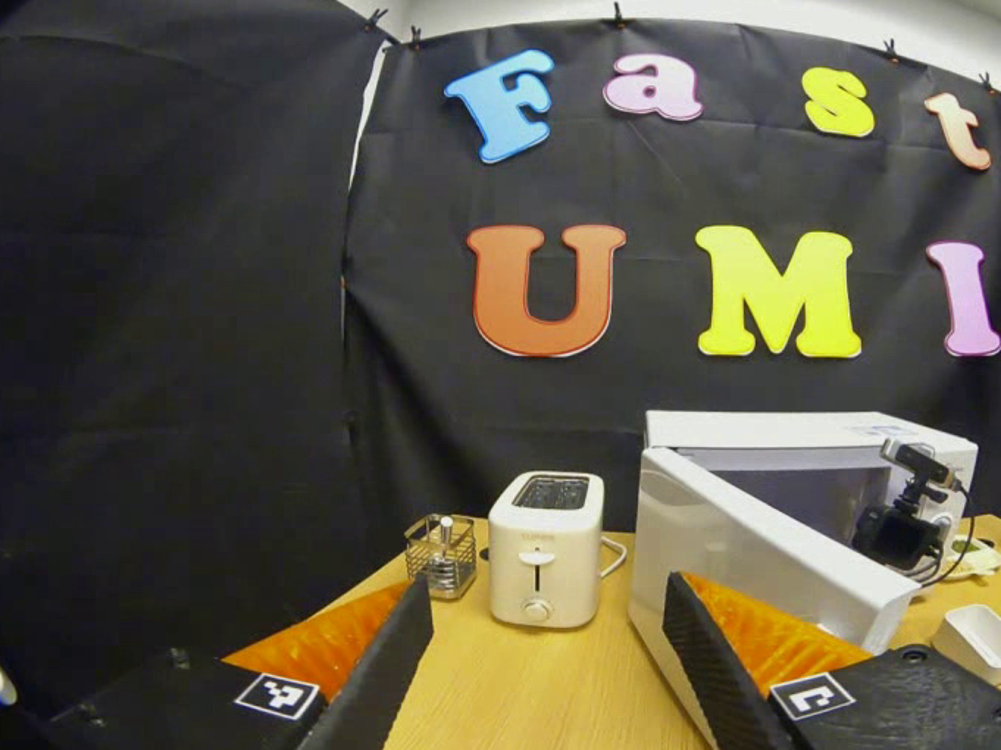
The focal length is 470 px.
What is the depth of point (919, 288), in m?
0.766
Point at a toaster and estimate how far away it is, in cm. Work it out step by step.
Position in the image: (546, 549)
Edges: (488, 549), (602, 551)
Span in the image = √((602 - 488)² + (551 - 549)²) = 114 px
Real span ≈ 11.7 cm
Depth = focal length · real span / span in the image = 470 · 11.7 / 114 = 48.2 cm
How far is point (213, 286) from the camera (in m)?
0.670
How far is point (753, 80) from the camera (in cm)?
82.9
